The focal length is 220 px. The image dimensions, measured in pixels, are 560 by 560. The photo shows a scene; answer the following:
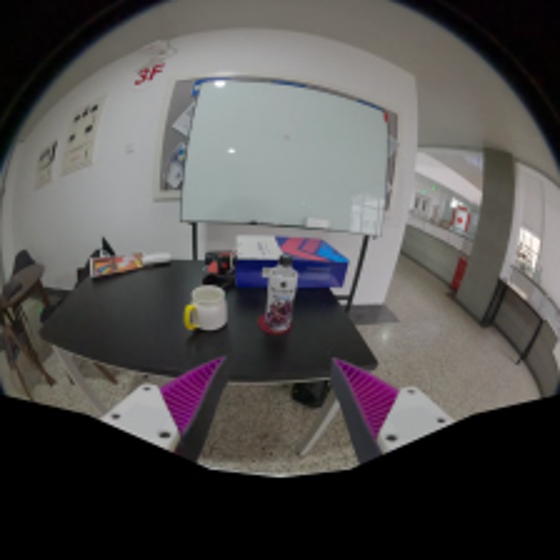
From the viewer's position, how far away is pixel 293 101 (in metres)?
0.934

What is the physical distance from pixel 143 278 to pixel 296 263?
1.837 feet

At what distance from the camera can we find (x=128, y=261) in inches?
31.26

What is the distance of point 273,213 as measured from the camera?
114.8 centimetres

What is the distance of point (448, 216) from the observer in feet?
11.164

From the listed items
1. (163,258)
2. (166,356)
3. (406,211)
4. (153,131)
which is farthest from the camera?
(406,211)

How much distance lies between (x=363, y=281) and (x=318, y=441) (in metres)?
1.492

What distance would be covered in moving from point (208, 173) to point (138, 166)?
0.783m

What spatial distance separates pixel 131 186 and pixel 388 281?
249.8cm

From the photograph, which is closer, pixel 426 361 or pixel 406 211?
pixel 426 361

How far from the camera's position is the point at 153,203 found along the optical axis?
4.545 ft

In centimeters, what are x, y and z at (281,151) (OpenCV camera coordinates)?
(0.4, -69.0, 103.7)

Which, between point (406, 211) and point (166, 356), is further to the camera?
point (406, 211)

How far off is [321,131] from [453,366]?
2.153 metres

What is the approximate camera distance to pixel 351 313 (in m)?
2.060

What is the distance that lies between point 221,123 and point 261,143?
0.854 feet

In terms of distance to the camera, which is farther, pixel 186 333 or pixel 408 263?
pixel 408 263

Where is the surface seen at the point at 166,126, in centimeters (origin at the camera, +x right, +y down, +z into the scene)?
(-82.6, -110.6, 111.1)

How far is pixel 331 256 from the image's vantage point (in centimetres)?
80.9

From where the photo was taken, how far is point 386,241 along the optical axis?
182.2 centimetres

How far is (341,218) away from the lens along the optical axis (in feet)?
3.974

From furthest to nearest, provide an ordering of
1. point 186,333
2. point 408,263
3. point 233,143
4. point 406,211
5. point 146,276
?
point 408,263 → point 406,211 → point 233,143 → point 146,276 → point 186,333

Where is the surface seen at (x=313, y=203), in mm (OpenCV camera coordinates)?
(185, -420, 1160)
